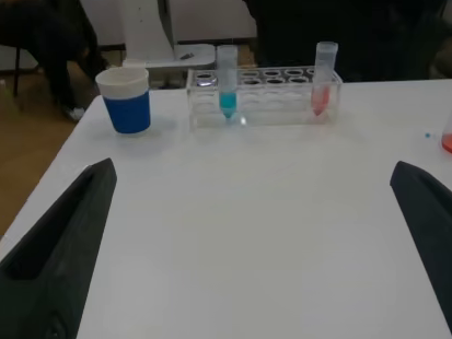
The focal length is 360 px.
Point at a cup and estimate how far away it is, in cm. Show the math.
Position in the image: (130, 105)
Edges: (121, 67), (124, 132)
Apparent size = √((124 - 121)² + (132 - 67)²) = 65 px
Actual size ≈ 10.2 cm
Depth = focal length × actual size / apparent size = 360 × 10.2 / 65 = 56.5 cm
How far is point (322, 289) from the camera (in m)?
0.33
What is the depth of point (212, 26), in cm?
321.8
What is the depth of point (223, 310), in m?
0.32
